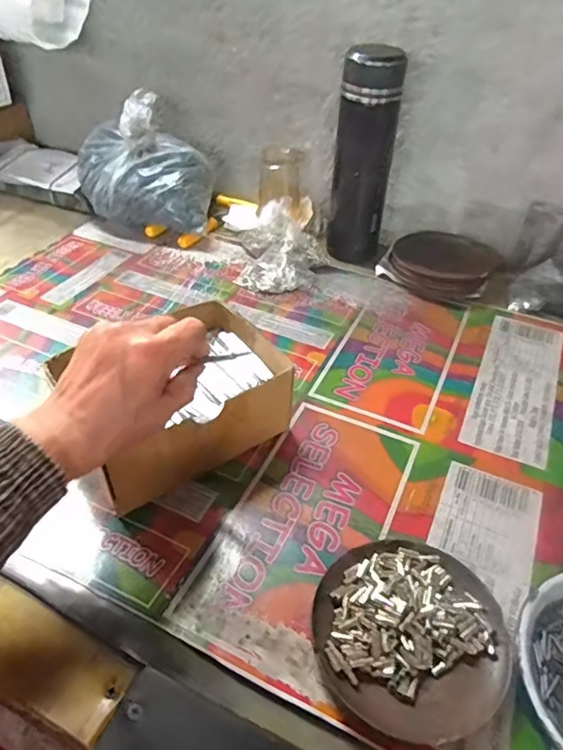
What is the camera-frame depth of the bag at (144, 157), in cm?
69.1
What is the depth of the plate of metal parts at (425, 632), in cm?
32.5
